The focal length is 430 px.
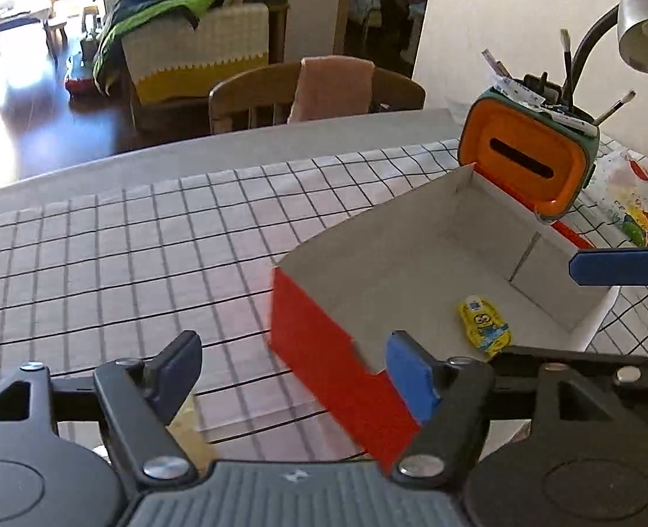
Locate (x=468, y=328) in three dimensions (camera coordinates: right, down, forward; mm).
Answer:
(145, 66, 418)

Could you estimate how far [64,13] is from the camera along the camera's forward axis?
300.3cm

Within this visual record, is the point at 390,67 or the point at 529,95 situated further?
the point at 390,67

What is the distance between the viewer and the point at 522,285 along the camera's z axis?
0.468m

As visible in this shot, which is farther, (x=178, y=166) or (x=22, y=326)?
(x=178, y=166)

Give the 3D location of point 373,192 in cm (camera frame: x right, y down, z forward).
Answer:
(6.6, -9.4, 57.6)

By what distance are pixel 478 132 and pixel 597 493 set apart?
58.1 cm

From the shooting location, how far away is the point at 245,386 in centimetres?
36.6

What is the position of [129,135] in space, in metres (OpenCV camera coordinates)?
(-0.969, -0.632, 1.963)

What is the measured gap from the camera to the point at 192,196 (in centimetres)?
52.8

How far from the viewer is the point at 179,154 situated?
1.931 feet

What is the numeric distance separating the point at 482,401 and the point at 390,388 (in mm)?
192

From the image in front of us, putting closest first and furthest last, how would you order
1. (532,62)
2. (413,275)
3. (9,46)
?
(413,275) → (532,62) → (9,46)

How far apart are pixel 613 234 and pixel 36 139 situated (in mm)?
2512

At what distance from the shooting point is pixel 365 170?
60.8 cm

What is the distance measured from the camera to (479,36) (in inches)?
39.60

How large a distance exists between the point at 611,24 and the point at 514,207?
0.459 m

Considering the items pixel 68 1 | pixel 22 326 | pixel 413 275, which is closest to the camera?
pixel 22 326

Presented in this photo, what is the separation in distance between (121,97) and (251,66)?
2.121 ft

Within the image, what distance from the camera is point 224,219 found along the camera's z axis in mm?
507

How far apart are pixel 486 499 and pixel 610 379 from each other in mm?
77

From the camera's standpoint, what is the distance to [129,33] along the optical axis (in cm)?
148.9

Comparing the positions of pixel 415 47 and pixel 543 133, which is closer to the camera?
pixel 543 133
